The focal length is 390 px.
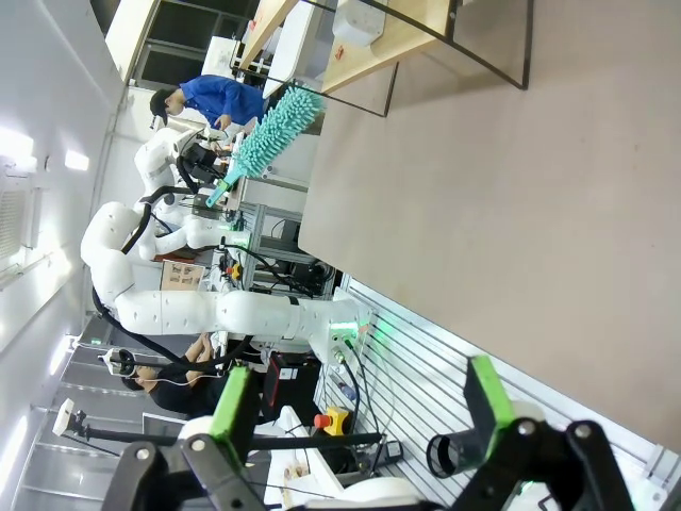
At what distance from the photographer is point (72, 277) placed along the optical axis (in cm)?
441.4

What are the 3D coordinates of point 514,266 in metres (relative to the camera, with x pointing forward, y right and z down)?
(0.466, 0.227, 0.004)

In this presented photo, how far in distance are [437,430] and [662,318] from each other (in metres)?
0.550

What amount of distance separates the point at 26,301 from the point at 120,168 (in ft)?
10.456

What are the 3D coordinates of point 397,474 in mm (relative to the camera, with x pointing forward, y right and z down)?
(799, 133, 497)

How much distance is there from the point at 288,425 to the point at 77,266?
491.7cm

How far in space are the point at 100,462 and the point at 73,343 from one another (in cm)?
246.8

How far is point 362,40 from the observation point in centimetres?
56.6

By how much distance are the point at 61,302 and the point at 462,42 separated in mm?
5144

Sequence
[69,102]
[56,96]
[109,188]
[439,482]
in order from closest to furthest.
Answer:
[439,482]
[56,96]
[69,102]
[109,188]

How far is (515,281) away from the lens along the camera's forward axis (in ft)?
1.512

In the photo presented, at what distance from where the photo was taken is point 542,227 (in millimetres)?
431

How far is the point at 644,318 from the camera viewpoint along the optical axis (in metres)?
0.294

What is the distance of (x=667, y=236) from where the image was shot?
279 millimetres

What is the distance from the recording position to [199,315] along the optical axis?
0.884 metres

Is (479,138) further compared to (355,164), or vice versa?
(355,164)

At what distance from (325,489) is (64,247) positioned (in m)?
4.497

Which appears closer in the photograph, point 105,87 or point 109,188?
point 105,87

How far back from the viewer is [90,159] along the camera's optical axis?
14.179 feet

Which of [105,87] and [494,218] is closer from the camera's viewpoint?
[494,218]

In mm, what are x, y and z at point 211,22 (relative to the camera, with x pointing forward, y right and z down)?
(5099, -2108, -3904)

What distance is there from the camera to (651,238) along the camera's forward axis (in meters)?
0.297

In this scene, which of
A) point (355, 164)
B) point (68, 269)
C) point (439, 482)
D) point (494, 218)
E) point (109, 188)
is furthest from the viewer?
point (109, 188)
